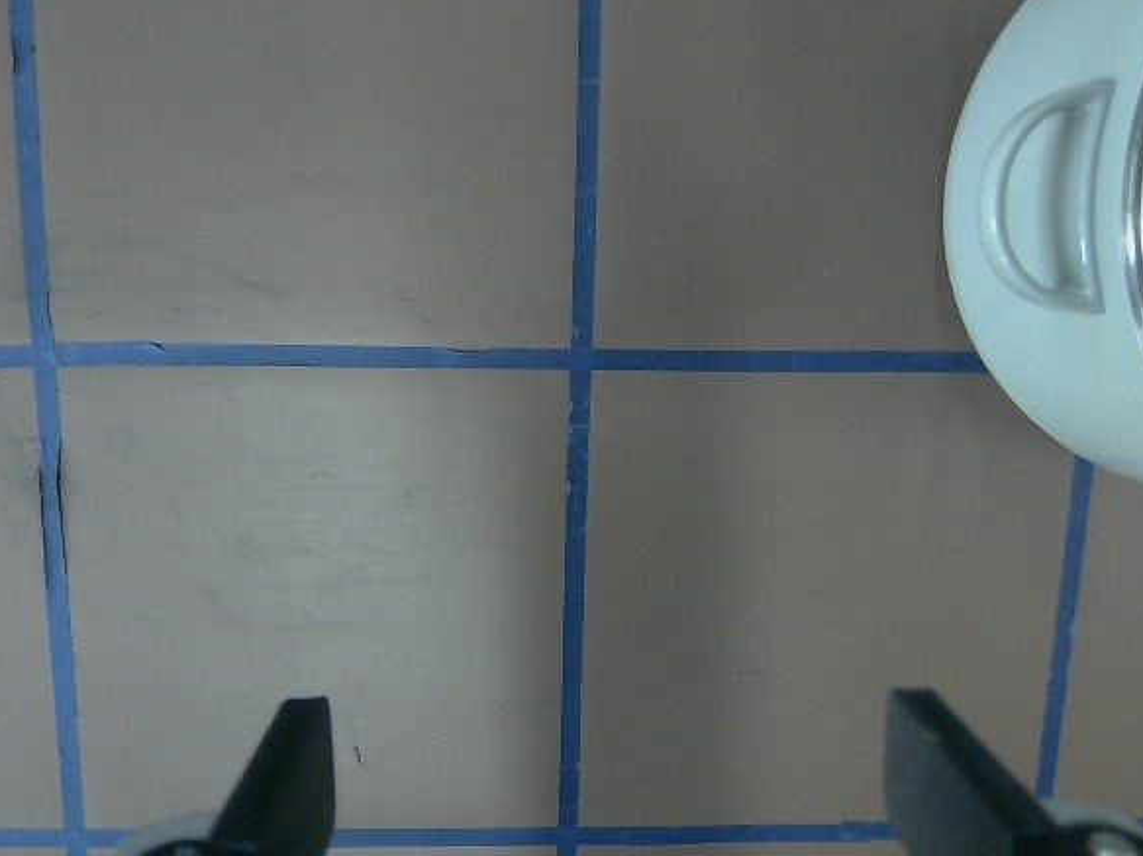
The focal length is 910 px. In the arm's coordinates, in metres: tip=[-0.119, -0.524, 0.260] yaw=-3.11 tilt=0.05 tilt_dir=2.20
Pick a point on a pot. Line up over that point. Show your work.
Pot: at (1049, 165)
Spot straight below the gripper: (544, 434)
Offset right in the picture ≈ 0.169 m
Offset up in the picture ≈ 0.111 m
Picture right, in the arm's axes = (cos(yaw), sin(yaw)) = (cos(-3.11), sin(-3.11)) = (-1.000, -0.032)
Picture up, in the arm's axes = (-sin(yaw), cos(yaw)) = (0.032, -1.000)
Move = offset right * picture right + offset up * picture up = 0.169 * (-1.000, -0.032) + 0.111 * (0.032, -1.000) = (-0.165, -0.116) m
Target = tip + move = (-0.119, -0.524) + (-0.165, -0.116) = (-0.284, -0.640) m
Distance to move = sqrt((-0.165)^2 + (-0.116)^2) = 0.202 m
Already lined up (within 0.02 m)? 0.202 >= 0.02, so no
